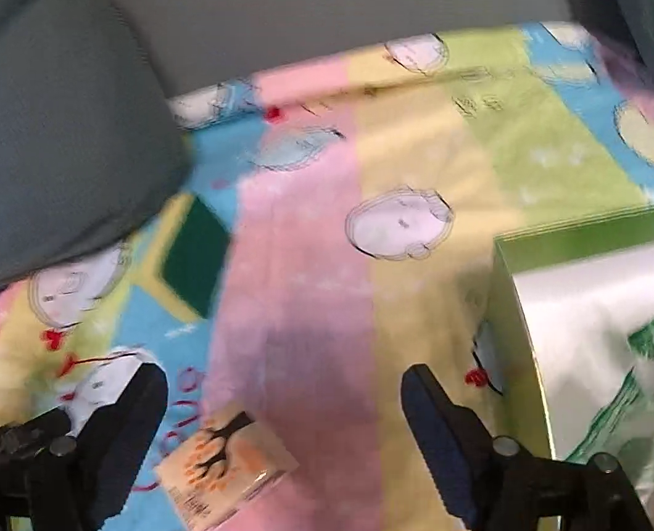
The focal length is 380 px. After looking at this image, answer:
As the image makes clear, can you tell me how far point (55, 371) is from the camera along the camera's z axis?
0.309 m

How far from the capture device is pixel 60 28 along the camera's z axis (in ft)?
0.931

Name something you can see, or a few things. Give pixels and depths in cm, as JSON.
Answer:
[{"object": "sheet", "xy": [305, 300], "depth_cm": 27.1}, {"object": "green-rimmed box", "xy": [613, 232], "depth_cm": 15.5}]

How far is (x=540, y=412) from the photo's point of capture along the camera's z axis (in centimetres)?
11.5

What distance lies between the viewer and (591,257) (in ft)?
0.557

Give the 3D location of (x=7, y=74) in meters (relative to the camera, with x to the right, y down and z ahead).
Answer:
(-0.371, -0.233, 0.286)

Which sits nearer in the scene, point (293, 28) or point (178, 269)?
point (178, 269)

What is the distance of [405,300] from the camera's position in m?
0.244

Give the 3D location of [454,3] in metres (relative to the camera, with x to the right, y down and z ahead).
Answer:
(0.173, -0.335, 0.384)

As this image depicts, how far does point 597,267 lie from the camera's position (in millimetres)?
176

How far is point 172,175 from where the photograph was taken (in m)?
0.405

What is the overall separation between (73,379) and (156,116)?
0.989 feet

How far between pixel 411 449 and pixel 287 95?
43.2cm

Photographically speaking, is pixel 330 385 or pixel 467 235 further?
pixel 467 235

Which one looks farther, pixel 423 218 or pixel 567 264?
pixel 423 218

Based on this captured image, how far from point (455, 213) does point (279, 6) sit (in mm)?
354

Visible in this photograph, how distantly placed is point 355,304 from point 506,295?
4.67 inches

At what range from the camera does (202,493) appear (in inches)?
6.73
